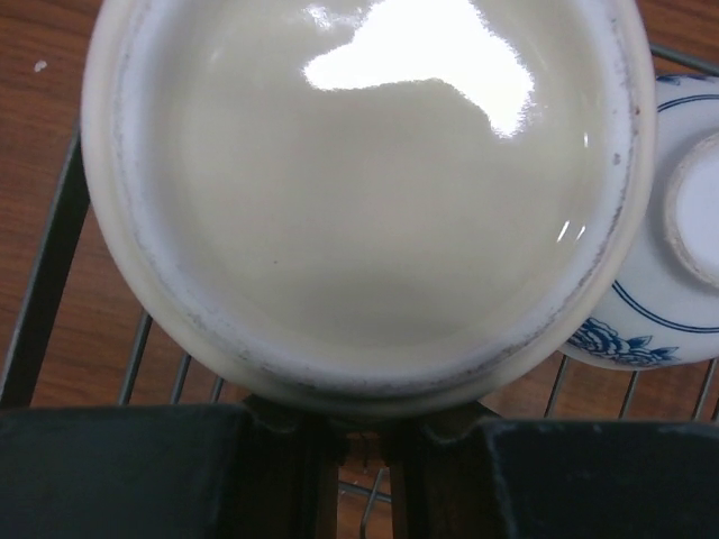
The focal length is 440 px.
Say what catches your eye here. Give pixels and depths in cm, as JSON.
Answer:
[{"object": "small blue-white patterned bowl", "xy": [674, 270], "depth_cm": 13.3}]

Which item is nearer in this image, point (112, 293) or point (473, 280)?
point (473, 280)

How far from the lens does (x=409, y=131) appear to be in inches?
3.13

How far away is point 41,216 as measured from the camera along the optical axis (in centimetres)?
20.1

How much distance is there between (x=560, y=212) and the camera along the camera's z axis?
0.08 m

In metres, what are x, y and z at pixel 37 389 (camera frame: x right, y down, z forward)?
(-0.155, 0.053, 0.204)

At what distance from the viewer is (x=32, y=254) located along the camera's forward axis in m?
0.20

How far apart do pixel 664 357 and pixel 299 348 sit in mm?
137

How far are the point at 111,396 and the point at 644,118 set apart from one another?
22.9 centimetres

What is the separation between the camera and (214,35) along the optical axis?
0.246 feet

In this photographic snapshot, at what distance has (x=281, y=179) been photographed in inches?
3.07

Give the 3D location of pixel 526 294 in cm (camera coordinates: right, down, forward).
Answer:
(2.8, 0.3, 7.9)

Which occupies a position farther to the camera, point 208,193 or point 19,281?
point 19,281

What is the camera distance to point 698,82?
0.470 ft

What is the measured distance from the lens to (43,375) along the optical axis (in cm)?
20.4

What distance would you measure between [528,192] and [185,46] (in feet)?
0.21

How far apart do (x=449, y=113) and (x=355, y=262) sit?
1.25 inches
